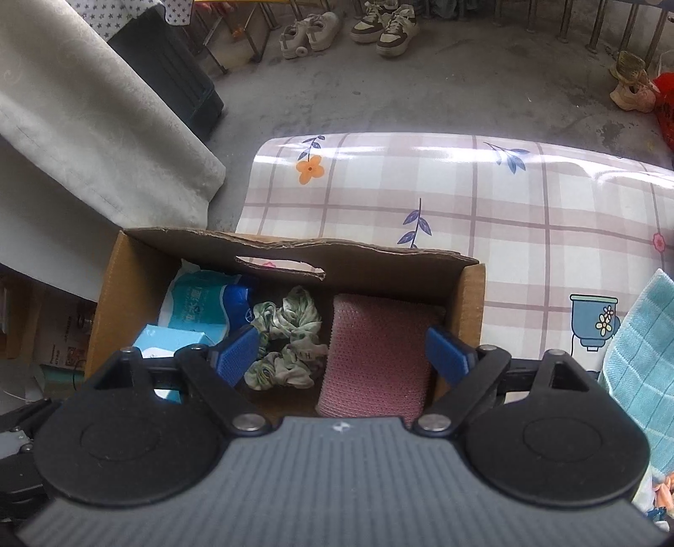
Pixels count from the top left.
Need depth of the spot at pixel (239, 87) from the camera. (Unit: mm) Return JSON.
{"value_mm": 1102}
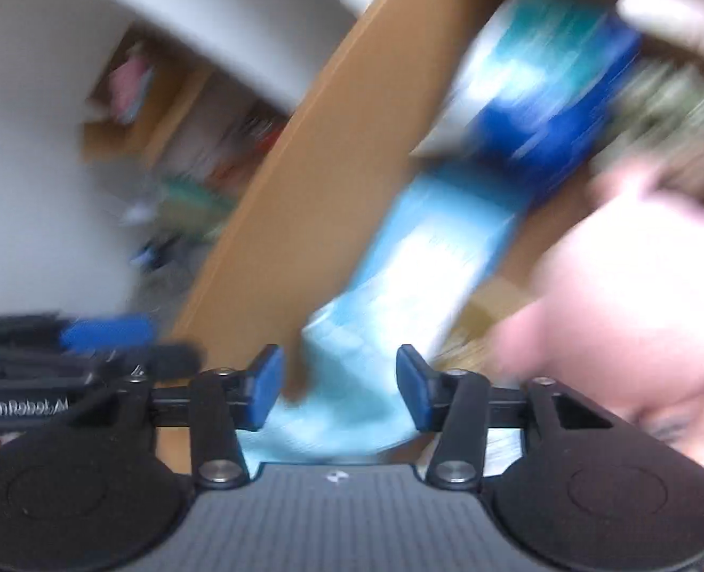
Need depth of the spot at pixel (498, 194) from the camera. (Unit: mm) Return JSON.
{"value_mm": 209}
